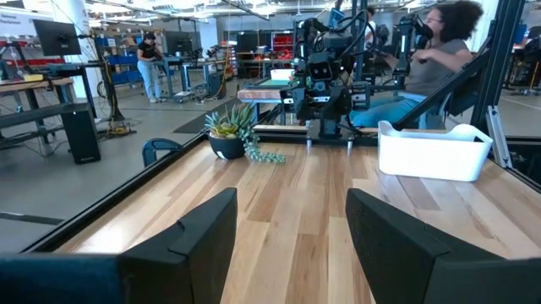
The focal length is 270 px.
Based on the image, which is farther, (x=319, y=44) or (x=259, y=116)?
(x=259, y=116)

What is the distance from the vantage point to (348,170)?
0.591 m

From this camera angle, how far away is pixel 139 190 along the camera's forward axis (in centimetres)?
52.9

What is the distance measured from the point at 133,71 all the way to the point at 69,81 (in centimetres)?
203.2

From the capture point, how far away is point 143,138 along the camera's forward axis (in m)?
3.881

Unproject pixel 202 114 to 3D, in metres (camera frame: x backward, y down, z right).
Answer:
(-4.994, -0.728, -1.268)

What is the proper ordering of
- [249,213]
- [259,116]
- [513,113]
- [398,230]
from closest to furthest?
[398,230], [249,213], [259,116], [513,113]

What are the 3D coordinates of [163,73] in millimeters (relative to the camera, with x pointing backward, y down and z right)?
(-5684, -1678, -2260)

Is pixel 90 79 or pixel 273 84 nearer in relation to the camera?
pixel 273 84

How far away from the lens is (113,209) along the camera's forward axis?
0.464 metres

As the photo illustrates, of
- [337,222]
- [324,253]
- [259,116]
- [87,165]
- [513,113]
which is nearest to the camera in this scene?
[324,253]

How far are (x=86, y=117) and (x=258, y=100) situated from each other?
2.269 metres

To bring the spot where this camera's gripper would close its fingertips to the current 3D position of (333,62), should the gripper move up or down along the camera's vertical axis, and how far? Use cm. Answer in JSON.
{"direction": "up", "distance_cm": 20.3}

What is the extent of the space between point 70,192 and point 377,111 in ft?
8.944

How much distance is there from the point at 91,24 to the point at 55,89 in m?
1.873

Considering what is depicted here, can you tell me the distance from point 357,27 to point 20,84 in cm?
374.6

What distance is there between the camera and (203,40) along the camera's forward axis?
502.1cm

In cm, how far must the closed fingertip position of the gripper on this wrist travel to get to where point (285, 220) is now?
32.5

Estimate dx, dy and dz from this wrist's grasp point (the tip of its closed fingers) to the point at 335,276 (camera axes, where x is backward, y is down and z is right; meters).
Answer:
(-0.205, 0.122, 0.063)

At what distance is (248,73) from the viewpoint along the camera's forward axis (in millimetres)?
5006

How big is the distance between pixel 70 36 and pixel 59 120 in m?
1.125

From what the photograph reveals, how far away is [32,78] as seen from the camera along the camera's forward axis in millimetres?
3163

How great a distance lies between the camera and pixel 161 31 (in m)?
4.847

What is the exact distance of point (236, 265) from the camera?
0.337 m

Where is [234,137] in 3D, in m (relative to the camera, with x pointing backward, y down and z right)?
(-0.638, -0.040, -0.087)

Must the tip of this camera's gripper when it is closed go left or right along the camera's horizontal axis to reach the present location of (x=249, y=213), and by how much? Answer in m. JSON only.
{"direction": "left", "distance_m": 0.046}

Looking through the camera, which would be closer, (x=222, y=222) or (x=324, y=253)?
(x=222, y=222)
